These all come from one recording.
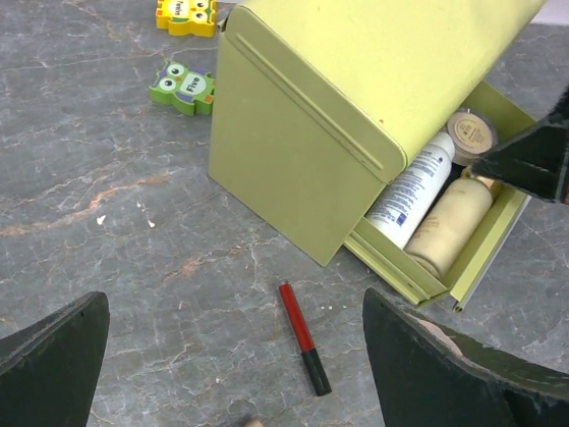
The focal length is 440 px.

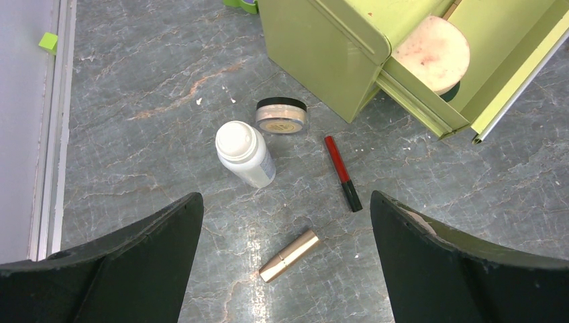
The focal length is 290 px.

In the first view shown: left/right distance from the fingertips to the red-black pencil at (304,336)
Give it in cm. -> 5.8 right
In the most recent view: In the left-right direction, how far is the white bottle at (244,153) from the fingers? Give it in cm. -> 3.3 left
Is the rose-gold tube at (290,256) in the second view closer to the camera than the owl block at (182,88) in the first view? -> Yep
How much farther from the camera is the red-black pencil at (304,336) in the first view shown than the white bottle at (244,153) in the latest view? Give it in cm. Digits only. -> 14.5
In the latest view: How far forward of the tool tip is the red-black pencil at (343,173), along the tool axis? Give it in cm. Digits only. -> 13.7
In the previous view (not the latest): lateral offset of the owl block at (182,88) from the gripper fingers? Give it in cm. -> 5.8 left
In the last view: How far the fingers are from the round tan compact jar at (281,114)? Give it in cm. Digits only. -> 19.1
